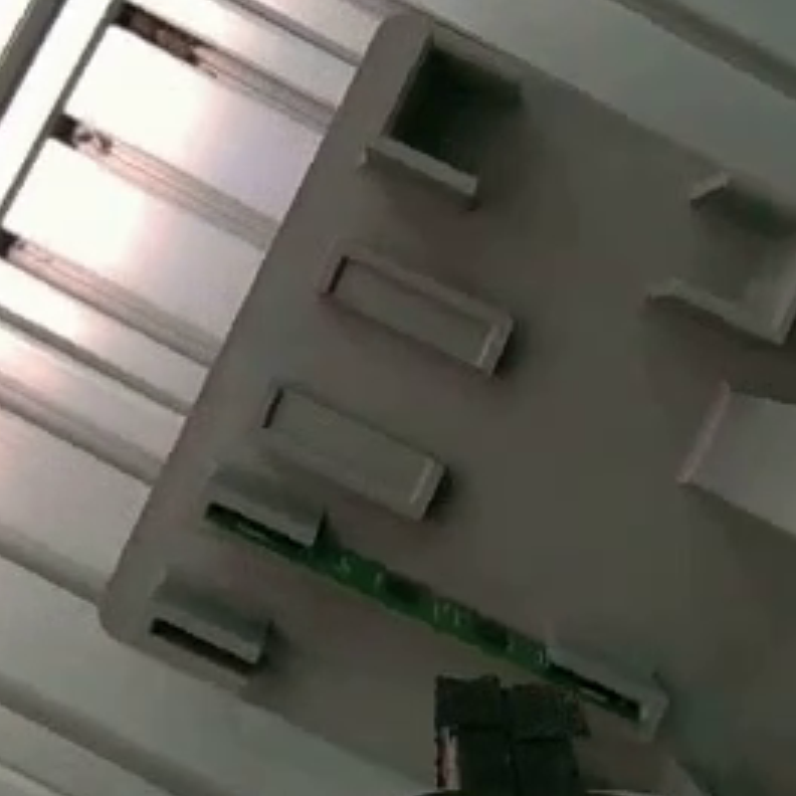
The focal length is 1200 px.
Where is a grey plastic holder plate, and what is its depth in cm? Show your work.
Location: (511, 296)
Endpoints: (419, 763), (711, 167)
Span in the image = sqrt((711 - 419)^2 + (763 - 167)^2) = 664 px
True span ≈ 19.9 cm
Distance from the camera = focal length * true span / span in the image = 1200 * 19.9 / 664 = 36.0 cm
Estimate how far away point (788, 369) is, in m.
0.362
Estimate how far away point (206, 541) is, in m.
0.354
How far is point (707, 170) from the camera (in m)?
0.362
